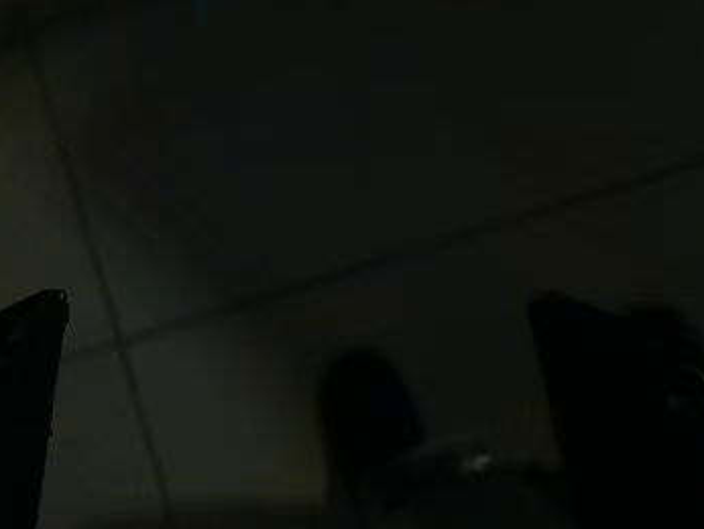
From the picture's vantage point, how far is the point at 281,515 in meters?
0.636

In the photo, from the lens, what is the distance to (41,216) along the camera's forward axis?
62.6cm

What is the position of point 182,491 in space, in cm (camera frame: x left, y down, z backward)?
(13.2, 17.6, -62.9)

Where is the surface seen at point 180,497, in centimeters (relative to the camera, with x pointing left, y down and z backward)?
(13.3, 18.1, -62.8)

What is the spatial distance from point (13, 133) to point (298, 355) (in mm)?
289

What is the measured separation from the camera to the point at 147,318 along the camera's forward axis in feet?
2.058

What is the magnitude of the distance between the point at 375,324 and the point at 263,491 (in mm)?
155

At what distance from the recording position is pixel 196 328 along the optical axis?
0.629m

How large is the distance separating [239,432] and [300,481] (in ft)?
0.196

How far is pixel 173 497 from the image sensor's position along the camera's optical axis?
62.8 cm

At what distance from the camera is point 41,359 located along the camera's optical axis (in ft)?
0.319

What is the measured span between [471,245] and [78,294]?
30.9cm

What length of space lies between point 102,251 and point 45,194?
66 millimetres

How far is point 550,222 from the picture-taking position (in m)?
0.643

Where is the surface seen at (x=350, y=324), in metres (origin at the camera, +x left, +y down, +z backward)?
(0.002, 0.046, -0.644)

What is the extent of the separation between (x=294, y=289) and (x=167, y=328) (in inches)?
4.05

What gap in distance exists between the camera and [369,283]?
64.5 cm

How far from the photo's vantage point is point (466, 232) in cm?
64.2
